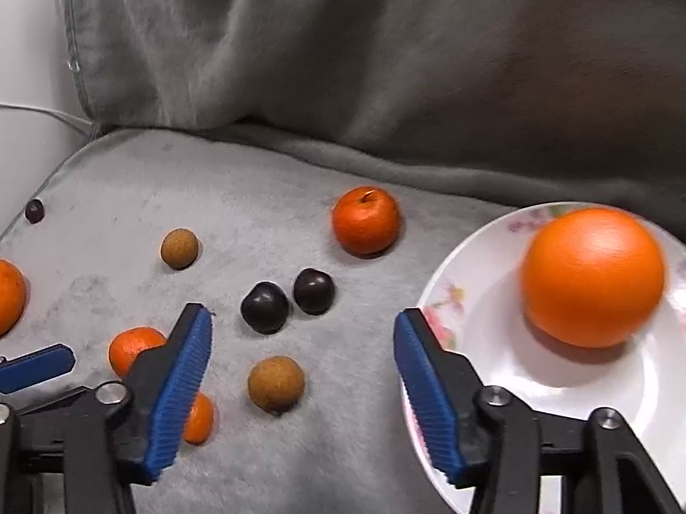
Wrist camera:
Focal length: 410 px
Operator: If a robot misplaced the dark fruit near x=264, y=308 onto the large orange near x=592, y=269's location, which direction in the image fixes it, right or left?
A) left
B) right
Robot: A
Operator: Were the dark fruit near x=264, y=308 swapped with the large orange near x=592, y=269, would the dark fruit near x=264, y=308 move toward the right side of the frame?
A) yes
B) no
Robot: A
